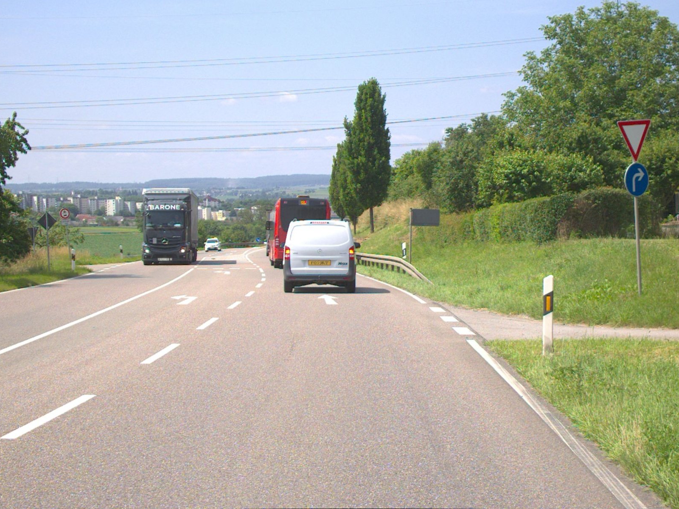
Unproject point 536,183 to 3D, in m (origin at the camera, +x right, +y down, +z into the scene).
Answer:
(7.53, -2.71, 55.49)

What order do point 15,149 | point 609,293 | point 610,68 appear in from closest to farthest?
point 609,293 < point 15,149 < point 610,68

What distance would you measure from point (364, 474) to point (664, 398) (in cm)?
359

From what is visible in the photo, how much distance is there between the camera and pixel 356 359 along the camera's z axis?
1786 cm

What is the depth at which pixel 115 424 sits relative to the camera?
11.7 m

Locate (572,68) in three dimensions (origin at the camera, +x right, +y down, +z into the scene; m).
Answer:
(12.01, -9.50, 74.87)

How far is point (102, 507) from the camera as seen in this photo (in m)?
8.12

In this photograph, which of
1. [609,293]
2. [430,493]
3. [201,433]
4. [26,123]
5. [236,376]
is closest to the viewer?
[430,493]

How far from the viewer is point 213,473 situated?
9.28 m

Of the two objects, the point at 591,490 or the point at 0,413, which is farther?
the point at 0,413

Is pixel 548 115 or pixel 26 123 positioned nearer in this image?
pixel 26 123

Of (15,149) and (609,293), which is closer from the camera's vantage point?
(609,293)

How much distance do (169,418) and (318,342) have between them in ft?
28.9

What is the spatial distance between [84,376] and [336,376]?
271 cm

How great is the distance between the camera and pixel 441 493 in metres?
8.60

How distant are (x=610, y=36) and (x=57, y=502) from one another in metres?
68.7

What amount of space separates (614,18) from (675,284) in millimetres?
51994

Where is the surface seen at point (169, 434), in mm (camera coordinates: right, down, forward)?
(-1289, 1357, 11063)

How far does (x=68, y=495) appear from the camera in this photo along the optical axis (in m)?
8.46

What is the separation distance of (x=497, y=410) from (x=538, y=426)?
1.09 metres

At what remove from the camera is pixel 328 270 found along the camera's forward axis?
3645cm

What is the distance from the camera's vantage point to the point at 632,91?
7521cm

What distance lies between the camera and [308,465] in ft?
31.7
